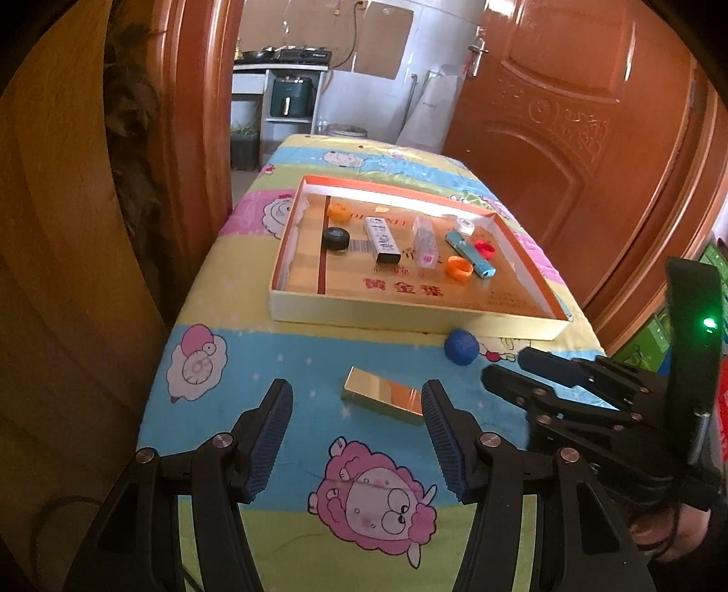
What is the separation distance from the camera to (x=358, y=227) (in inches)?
12.97

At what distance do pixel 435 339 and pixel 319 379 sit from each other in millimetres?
107

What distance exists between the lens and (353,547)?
0.397 feet

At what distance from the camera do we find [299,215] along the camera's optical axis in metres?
0.323

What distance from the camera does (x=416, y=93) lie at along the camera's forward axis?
5.391 feet

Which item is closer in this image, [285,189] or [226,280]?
[226,280]

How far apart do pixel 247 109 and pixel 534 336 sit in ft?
6.790

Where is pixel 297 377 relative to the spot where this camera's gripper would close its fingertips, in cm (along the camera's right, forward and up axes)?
(-4.3, 6.0, -1.1)

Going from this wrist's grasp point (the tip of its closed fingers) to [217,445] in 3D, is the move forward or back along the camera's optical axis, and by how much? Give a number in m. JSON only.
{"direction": "back", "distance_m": 0.061}

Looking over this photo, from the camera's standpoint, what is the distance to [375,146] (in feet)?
2.041

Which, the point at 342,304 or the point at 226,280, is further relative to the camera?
the point at 226,280

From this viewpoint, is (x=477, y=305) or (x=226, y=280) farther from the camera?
(x=477, y=305)

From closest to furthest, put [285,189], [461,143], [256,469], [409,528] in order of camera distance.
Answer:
[256,469], [409,528], [285,189], [461,143]

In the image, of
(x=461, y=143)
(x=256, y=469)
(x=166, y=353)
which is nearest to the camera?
(x=256, y=469)

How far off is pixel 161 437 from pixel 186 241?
18.7cm

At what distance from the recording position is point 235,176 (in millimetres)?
1535

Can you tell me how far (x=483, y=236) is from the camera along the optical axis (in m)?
0.383

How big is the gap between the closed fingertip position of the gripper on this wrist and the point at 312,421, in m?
0.063

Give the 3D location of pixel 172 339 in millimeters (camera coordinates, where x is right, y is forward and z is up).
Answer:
(-149, 188, -22)

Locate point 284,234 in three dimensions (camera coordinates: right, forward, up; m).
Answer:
(-0.068, 0.244, 0.071)

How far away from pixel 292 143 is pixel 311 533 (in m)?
0.703

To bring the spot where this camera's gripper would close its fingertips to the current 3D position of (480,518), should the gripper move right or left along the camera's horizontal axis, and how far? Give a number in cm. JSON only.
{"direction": "right", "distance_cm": 2.8}

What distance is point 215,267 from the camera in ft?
0.808

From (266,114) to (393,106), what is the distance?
968mm

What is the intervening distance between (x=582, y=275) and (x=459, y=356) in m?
0.634

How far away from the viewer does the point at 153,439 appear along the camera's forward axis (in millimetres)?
134

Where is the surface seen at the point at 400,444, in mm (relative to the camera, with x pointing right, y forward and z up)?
(27, 171, -88)
